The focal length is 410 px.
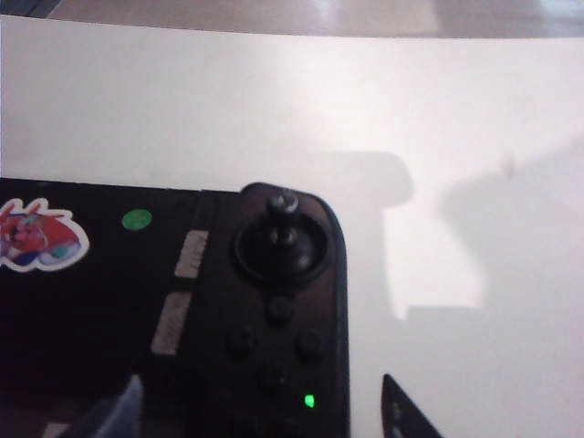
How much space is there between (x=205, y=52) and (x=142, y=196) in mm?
143

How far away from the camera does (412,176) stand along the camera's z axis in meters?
0.204

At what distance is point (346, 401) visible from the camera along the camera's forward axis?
0.107 meters

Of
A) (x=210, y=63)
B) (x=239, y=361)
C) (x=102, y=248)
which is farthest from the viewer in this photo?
(x=210, y=63)

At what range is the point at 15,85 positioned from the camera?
0.782 feet

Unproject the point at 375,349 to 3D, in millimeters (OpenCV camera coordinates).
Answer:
(29, 48, 152)

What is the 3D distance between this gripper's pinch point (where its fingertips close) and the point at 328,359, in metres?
0.023

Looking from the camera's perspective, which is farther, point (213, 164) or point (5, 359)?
point (213, 164)

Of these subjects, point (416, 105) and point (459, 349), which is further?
point (416, 105)

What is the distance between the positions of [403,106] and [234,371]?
18.2 cm

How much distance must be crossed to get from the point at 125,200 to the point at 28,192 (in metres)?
0.037

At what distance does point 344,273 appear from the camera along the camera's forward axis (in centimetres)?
13.1

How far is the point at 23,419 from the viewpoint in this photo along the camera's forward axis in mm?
110

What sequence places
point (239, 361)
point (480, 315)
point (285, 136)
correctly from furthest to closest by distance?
point (285, 136), point (480, 315), point (239, 361)

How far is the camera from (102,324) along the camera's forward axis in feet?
0.406

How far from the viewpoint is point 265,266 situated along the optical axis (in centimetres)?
12.5

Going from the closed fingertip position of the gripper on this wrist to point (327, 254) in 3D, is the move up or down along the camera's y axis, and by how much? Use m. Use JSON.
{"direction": "up", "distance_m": 0.026}

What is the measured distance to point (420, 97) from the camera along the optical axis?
0.241m

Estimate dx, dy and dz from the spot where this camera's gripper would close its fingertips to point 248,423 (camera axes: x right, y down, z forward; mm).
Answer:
(-3, 12, 4)

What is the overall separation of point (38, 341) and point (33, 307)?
12mm

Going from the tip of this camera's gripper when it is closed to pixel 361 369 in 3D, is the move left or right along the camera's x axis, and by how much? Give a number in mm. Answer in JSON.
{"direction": "right", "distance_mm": 32}

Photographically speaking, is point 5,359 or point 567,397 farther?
point 567,397

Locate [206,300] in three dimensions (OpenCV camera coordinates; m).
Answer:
(-0.026, 0.024, 0.120)

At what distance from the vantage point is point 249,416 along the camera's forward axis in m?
0.101

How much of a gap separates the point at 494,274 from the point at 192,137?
0.157 metres

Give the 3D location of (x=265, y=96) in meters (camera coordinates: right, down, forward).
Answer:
(-0.018, -0.070, 0.239)

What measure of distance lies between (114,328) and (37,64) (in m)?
0.206
